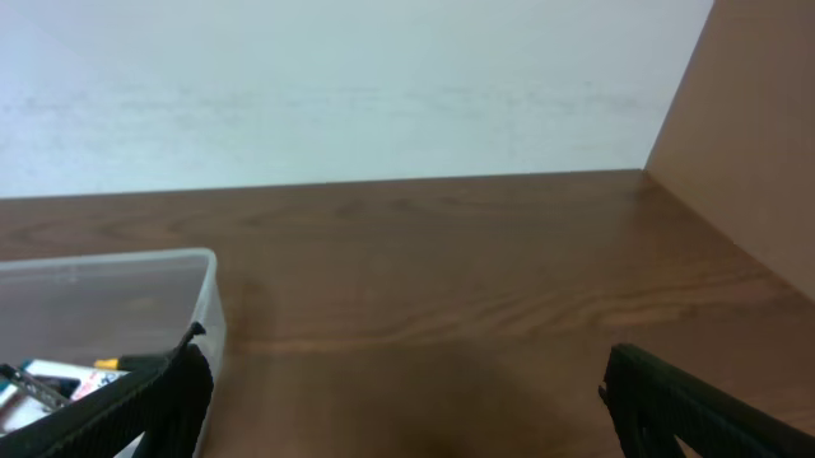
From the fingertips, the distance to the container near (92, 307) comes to 434 mm.
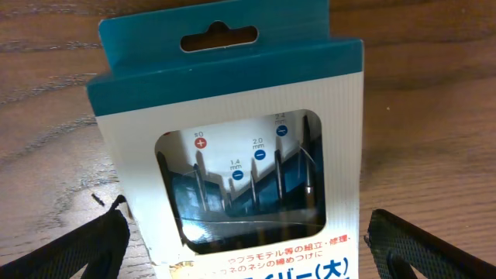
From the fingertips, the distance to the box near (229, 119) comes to 47 mm.
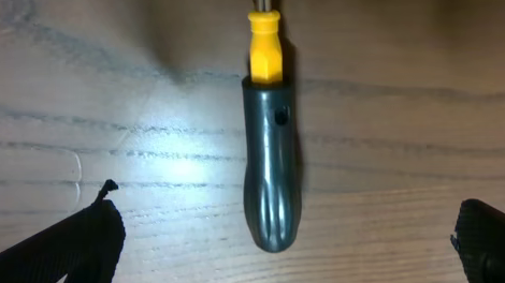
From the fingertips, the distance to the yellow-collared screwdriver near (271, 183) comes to 36 mm.
